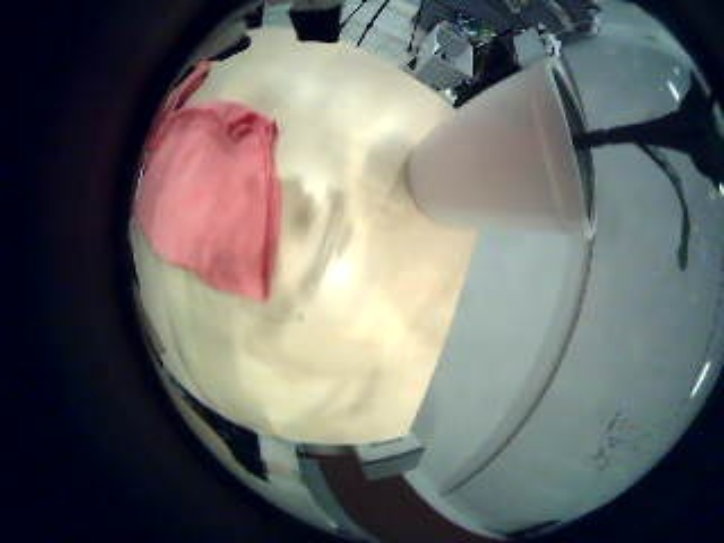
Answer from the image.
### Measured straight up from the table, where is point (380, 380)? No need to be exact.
Approx. 0 cm.

